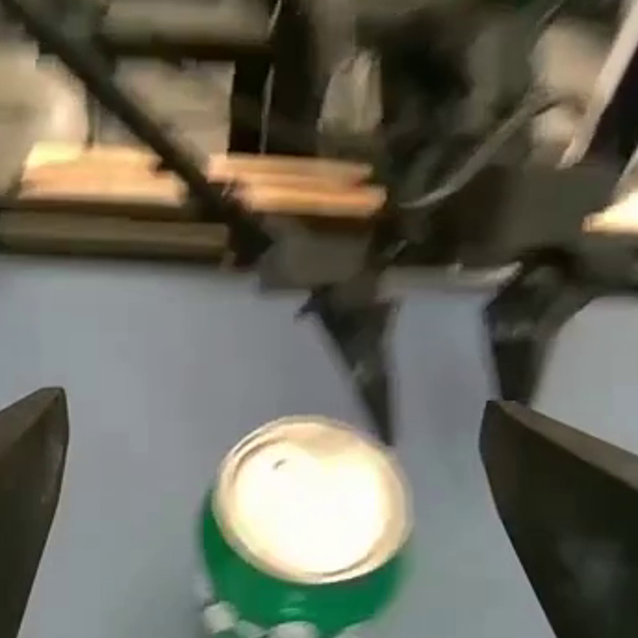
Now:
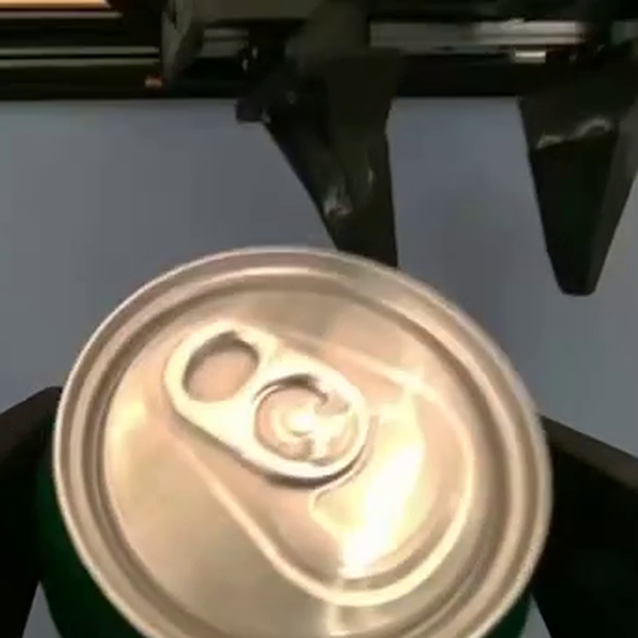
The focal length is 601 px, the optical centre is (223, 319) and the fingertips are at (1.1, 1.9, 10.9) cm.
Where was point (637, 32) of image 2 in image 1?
[541, 277]
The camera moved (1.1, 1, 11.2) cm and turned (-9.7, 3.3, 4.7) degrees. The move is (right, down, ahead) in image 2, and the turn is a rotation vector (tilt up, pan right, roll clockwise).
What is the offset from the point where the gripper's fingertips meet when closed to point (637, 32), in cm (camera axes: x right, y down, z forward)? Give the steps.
In image 1: (541, 277)
Lens distortion: small
With the camera's turn undone = (541, 277) rotated by (9.7, -3.3, -4.7) degrees = (498, 150)
Disparity in x = 498 - 637 = -139 px
Pixels from centre = 498 - 223 = 275 px
Depth = (focal length * move right - pixels from centre * move ahead) / disparity = (601 * 1.1 - 275 * 11.2) / (-139) = (661.1 - 3080) / (-139) = -2418.9 / (-139) = 17.4 cm
Right of the camera ≈ 12.2 cm
Down from the camera ≈ -8.4 cm
From the fingertips = (right, down, depth) - fingertips = (12.2, -8.4, 17.4) - (1.1, 1.9, 10.9) = (11.1, -10.3, 6.5) cm
Between the fingers? no
